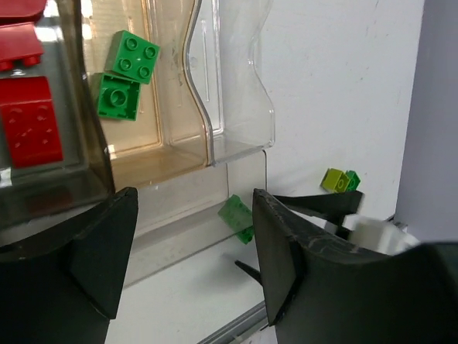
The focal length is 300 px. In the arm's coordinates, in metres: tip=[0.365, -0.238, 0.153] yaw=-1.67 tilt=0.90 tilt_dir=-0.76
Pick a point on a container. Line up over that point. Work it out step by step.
Container: at (5, 194)
Going straight down, the gripper lands at: (99, 153)
Offset right in the image ≈ -0.072 m
Offset up in the image ≈ -0.020 m
Image right, in the arm's axes = (cos(yaw), sin(yaw)) = (cos(-1.67), sin(-1.67)) = (-0.099, -0.995)
Image up, in the arm's axes = (-sin(yaw), cos(yaw)) = (0.995, -0.099)
Move = offset right × image right + offset up × image up = -0.072 × (-0.099, -0.995) + (-0.020) × (0.995, -0.099) = (-0.013, 0.074) m
New position = tip + move = (0.365, -0.238) + (-0.013, 0.074) = (0.352, -0.164) m
Distance to move = √((-0.013)² + 0.074²) = 0.075 m
Lined up to begin with (within 0.02 m)? 0.075 ≥ 0.02, so no
